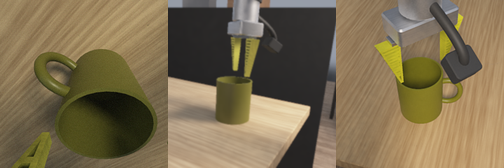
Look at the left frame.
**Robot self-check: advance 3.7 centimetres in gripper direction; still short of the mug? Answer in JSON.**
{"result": true}

